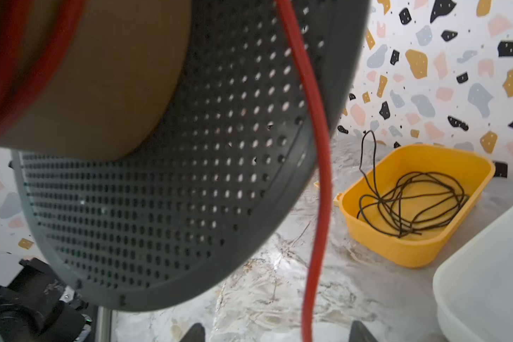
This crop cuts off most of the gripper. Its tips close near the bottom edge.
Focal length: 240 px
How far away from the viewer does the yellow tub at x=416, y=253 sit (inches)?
12.6 inches, roughly.

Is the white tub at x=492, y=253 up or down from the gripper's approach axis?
Move the gripper down.

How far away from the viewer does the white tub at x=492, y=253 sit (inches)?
12.4 inches, roughly.

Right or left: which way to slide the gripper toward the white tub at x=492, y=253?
That's right.

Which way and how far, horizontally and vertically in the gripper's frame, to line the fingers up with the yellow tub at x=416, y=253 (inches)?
You'd move 7.5 inches right and 4.6 inches down.

